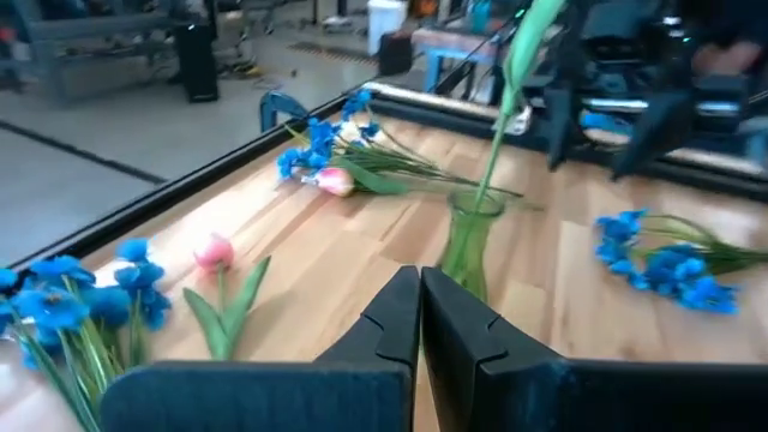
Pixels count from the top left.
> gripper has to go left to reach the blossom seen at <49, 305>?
Yes.
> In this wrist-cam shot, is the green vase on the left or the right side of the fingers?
Right.
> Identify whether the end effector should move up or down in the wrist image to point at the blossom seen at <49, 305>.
Down.
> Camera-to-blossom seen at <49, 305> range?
26.0cm.
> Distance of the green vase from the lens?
26.6cm.
